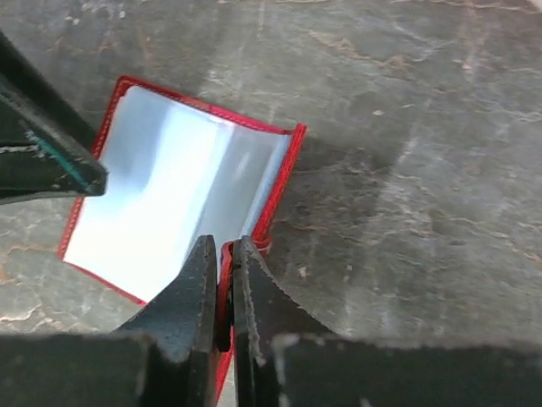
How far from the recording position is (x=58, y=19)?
268mm

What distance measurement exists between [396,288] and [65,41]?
0.219m

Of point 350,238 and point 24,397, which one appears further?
point 350,238

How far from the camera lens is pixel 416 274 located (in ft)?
0.667

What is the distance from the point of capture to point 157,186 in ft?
0.765

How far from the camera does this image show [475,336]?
19.6cm

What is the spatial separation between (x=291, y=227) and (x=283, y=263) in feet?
0.054

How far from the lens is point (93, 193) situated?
21.3cm

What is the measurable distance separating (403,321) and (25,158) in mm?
167

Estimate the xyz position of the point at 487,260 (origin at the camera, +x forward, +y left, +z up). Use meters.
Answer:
(0.196, -0.083, -0.022)

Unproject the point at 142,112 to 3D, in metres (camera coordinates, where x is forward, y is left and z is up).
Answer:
(0.237, 0.064, 0.045)

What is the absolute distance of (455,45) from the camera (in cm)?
20.3

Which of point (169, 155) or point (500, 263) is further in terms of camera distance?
point (169, 155)

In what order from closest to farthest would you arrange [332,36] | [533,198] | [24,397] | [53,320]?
[24,397]
[533,198]
[332,36]
[53,320]

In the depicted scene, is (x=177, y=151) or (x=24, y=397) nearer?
(x=24, y=397)

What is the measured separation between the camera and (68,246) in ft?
0.829

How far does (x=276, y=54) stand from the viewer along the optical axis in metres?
0.226

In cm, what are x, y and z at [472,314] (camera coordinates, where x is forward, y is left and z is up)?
(19.7, -7.7, -4.3)

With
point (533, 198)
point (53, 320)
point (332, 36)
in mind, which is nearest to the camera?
point (533, 198)

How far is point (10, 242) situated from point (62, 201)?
0.145ft

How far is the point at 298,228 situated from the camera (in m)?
0.219

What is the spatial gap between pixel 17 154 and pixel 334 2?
15.1 cm
